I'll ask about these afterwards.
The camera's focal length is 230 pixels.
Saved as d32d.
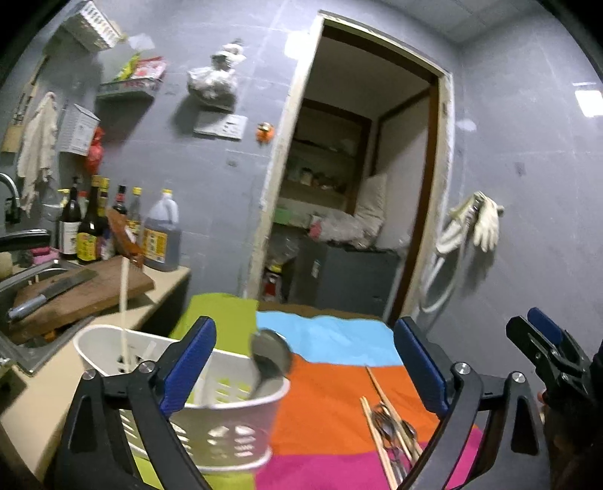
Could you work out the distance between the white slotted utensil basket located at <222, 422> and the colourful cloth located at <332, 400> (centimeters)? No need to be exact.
22 centimetres
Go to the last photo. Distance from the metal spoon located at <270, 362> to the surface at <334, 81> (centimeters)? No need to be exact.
227 centimetres
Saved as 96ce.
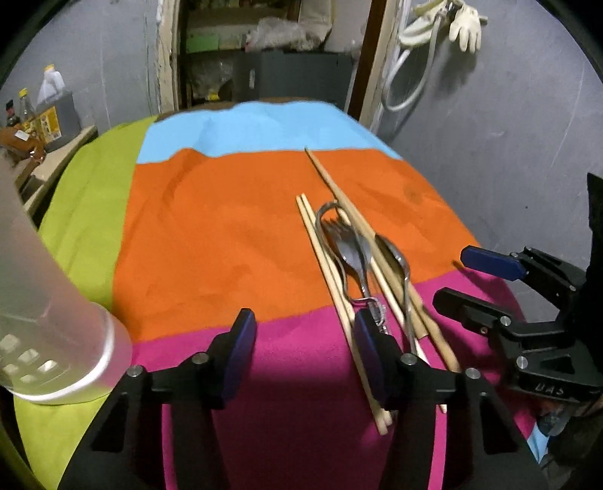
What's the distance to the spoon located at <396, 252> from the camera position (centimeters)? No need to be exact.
16 centimetres
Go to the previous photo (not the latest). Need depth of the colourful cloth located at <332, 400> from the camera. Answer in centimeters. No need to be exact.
29 centimetres
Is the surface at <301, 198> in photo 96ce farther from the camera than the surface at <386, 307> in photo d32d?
no
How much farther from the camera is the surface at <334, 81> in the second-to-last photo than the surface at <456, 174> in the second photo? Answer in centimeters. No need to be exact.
106 centimetres
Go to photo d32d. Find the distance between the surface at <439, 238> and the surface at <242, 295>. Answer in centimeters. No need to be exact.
85 centimetres
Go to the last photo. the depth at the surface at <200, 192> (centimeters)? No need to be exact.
19 centimetres
